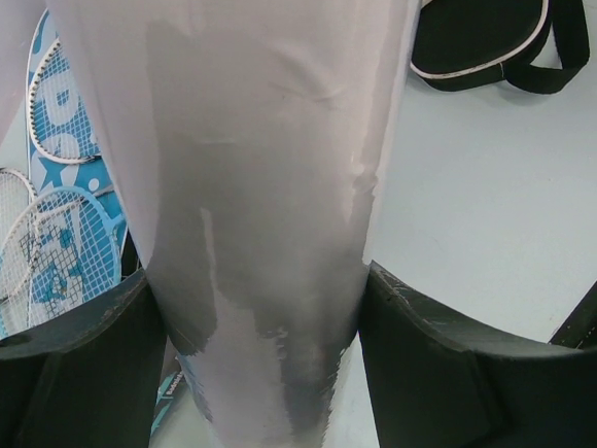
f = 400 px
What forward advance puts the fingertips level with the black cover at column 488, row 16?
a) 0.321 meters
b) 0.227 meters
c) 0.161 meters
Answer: b) 0.227 meters
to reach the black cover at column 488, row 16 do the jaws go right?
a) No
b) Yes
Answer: b) Yes
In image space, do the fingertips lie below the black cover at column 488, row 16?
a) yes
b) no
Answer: a) yes
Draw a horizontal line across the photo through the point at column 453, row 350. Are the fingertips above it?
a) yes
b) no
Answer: a) yes
